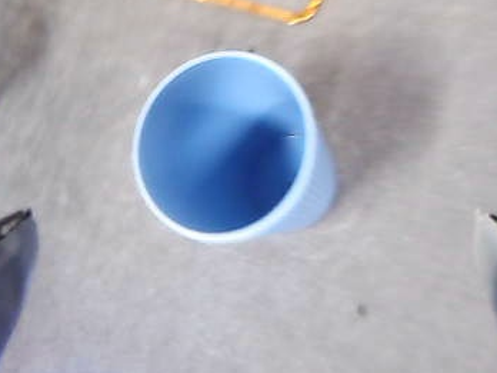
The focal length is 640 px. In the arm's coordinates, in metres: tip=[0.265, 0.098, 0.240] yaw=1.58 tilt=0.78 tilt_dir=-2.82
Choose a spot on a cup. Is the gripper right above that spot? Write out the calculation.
Cup: at (227, 147)
Where the gripper would land: (390, 300)
Offset right in the image ≈ -0.079 m
Offset up in the image ≈ 0.077 m
Image right, in the arm's axes = (cos(yaw), sin(yaw)) = (cos(1.58), sin(1.58)) = (-0.009, 1.000)
Image up, in the arm's axes = (-sin(yaw), cos(yaw)) = (-1.000, -0.009)
Move = offset right × image right + offset up × image up = -0.079 × (-0.009, 1.000) + 0.077 × (-1.000, -0.009) = (-0.076, -0.080) m
New position = tip + move = (0.265, 0.098) + (-0.076, -0.080) = (0.189, 0.018) m
Length of the move = √((-0.076)² + (-0.080)²) = 0.110 m
Lined up (within 0.02 m)? 0.110 ≥ 0.02, so no
